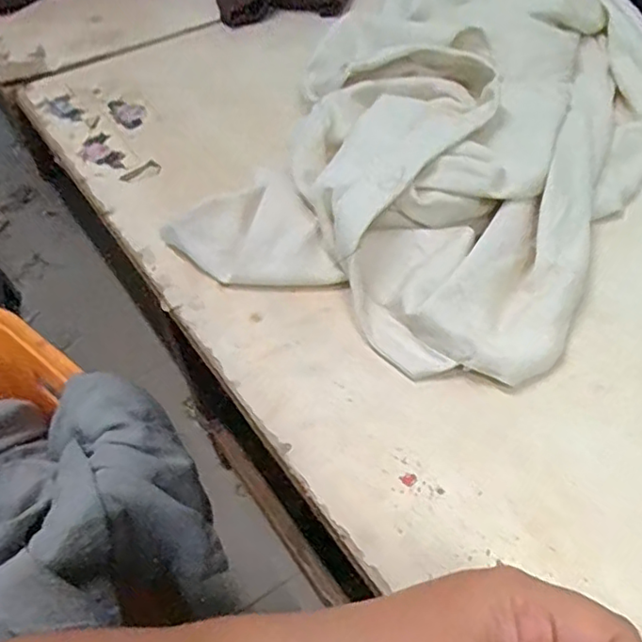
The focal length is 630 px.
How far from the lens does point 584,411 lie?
0.395m

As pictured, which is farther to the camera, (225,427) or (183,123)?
(225,427)

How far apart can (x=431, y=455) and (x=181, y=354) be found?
820mm

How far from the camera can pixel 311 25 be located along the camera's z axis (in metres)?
0.822

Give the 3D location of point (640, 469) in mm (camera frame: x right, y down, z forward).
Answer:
(189, 88, 365)

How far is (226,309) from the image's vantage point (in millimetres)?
484

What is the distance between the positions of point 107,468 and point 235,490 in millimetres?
646

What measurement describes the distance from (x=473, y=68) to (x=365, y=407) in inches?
12.59

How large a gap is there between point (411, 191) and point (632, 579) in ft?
0.945

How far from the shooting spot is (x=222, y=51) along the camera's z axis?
778 millimetres

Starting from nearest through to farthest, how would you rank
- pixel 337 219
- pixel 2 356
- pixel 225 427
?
1. pixel 337 219
2. pixel 2 356
3. pixel 225 427

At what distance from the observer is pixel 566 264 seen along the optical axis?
1.480 feet

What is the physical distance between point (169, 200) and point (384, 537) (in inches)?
14.29

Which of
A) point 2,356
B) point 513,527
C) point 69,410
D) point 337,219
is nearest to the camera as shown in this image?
point 513,527

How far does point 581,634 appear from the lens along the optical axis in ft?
0.675

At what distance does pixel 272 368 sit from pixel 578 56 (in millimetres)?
450

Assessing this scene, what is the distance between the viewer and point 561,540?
34.1 cm

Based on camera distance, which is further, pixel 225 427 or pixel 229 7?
pixel 225 427

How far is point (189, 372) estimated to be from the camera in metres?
1.138

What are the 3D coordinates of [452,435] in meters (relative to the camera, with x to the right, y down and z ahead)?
(0.083, 0.073, 0.392)

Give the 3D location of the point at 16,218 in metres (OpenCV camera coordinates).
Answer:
(-0.818, -0.268, 1.761)

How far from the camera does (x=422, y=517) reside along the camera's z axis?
1.174ft

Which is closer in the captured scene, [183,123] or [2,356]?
[183,123]
